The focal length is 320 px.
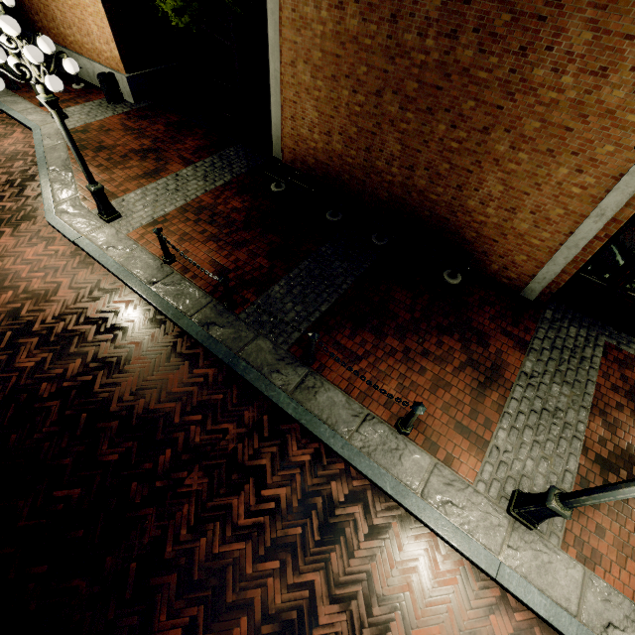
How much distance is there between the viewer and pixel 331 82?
7.07 meters

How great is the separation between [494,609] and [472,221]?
22.0 ft

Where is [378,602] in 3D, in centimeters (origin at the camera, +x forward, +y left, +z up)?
(405, -78, -364)

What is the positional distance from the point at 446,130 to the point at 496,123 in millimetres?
887

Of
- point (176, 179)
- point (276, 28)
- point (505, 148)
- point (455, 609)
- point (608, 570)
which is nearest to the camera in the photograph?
point (455, 609)

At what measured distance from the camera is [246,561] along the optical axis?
420 centimetres

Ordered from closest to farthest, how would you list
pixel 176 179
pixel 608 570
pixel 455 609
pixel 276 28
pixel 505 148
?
pixel 455 609, pixel 608 570, pixel 505 148, pixel 276 28, pixel 176 179

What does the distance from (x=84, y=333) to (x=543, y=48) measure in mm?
9088

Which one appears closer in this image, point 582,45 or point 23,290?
point 582,45

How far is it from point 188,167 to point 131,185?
1.69 m

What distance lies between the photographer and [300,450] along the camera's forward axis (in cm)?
507

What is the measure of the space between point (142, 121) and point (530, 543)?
15092mm

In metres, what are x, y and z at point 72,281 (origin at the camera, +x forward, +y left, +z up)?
(6.80, 5.24, 0.78)

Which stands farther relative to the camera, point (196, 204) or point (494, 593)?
point (196, 204)

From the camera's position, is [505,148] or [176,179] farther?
[176,179]

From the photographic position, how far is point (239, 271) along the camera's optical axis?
282 inches

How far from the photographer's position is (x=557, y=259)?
643 cm

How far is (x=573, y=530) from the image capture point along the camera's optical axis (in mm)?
4590

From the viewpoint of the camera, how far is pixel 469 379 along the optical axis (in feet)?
19.5

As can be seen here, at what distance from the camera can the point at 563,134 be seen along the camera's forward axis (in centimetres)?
527

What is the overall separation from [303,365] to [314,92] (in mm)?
6383

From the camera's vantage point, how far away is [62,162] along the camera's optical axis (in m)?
9.21

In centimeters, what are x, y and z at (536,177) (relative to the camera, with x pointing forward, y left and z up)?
(585, -403, 259)
